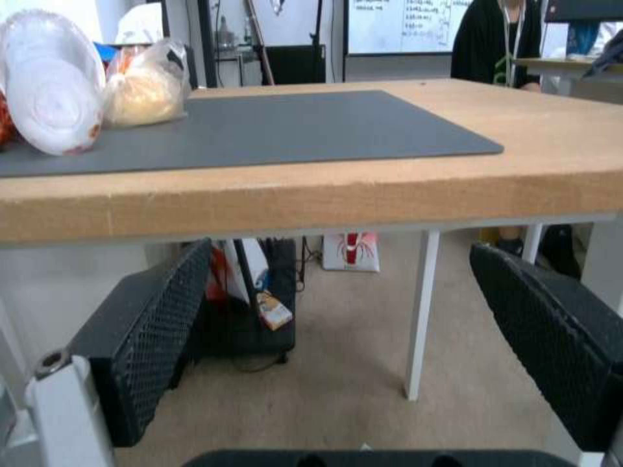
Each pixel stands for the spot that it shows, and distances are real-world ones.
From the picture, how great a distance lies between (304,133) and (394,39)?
8.428 feet

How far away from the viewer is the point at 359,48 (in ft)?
8.225

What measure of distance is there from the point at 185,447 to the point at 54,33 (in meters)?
0.890

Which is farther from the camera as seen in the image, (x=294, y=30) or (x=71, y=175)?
(x=294, y=30)

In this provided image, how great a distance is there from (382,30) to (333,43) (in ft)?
1.314

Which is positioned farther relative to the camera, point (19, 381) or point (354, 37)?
point (354, 37)

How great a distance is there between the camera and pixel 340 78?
2691 millimetres

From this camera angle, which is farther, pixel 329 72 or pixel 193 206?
pixel 329 72

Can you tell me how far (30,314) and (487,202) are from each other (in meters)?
1.274

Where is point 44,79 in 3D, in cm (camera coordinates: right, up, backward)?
(-20.0, 8.6, -22.9)

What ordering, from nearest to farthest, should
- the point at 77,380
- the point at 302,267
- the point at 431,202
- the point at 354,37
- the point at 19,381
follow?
the point at 77,380 < the point at 431,202 < the point at 19,381 < the point at 302,267 < the point at 354,37

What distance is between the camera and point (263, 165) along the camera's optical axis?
0.212m

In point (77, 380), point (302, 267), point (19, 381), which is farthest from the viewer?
point (302, 267)

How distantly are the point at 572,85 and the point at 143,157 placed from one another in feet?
4.591

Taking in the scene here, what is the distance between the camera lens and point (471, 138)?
244mm

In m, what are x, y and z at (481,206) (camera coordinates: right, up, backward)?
(0.098, 0.012, -0.183)

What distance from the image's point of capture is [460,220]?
7.30 inches

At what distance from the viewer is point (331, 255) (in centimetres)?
165.0

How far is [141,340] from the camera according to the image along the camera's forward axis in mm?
73

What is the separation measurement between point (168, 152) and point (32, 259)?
3.213 ft

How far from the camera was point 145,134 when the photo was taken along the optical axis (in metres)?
0.314

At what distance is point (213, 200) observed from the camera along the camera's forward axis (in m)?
0.182

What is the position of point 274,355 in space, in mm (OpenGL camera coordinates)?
(-152, -350, -1203)
